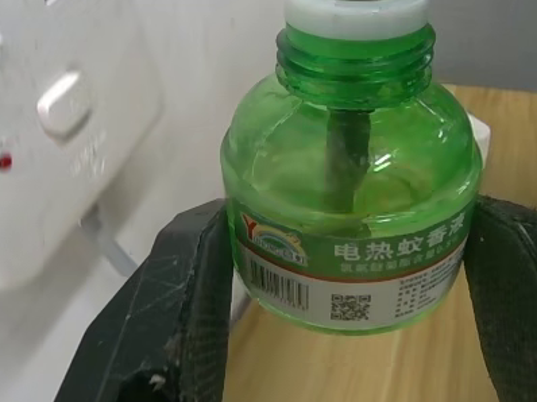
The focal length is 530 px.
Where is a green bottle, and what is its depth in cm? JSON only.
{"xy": [351, 161], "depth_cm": 7.7}
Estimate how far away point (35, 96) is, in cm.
13.5
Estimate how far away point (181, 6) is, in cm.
23.7
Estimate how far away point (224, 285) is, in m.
0.085
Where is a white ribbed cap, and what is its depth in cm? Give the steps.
Position in the image: (312, 12)
Endpoints: (284, 3), (427, 11)
Apparent size = √((427 - 284)² + (11 - 3)²) = 143 px
Actual size ≈ 2.0 cm
Distance from the camera = focal length · actual size / apparent size = 530 · 2.0 / 143 = 7.4 cm
